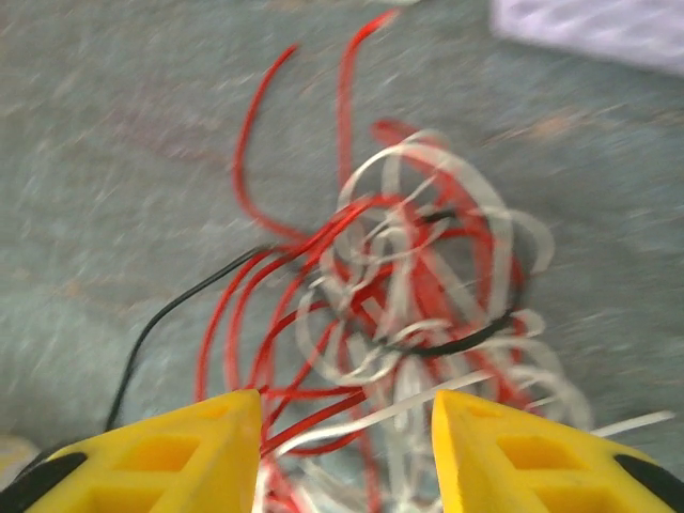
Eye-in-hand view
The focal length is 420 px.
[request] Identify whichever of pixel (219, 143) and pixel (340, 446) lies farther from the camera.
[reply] The more distant is pixel (219, 143).
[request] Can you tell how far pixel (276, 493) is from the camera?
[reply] 180 mm, roughly.
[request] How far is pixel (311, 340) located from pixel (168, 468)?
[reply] Straight line: 123 mm.
